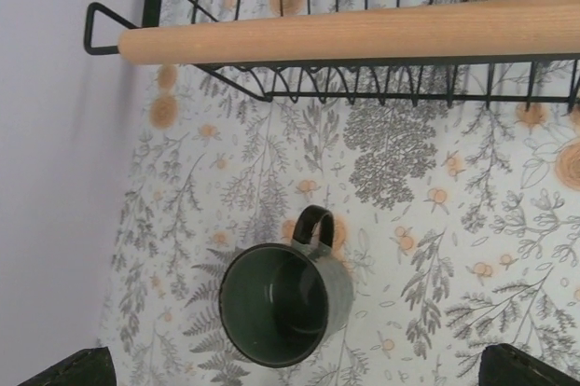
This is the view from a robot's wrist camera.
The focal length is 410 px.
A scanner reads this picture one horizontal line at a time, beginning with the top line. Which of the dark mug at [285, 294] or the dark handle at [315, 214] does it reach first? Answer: The dark handle
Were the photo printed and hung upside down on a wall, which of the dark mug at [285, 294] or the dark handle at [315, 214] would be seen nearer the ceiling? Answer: The dark mug
